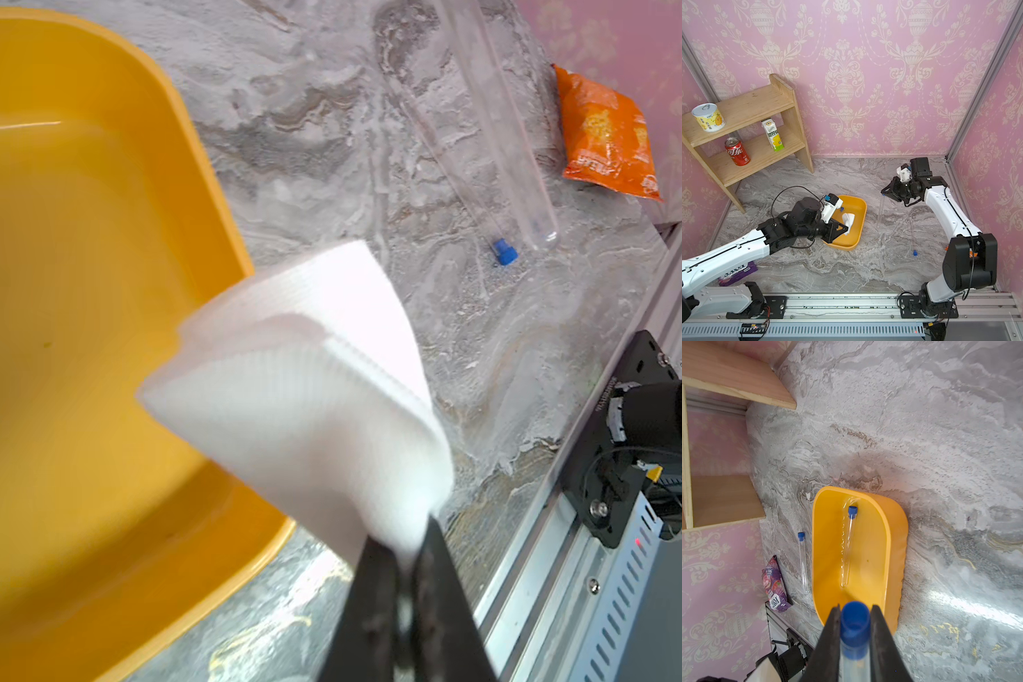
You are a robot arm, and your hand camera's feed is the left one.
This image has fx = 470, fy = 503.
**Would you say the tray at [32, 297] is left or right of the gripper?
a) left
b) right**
a) left

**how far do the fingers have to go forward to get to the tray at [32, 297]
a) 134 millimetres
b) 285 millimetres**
a) 134 millimetres

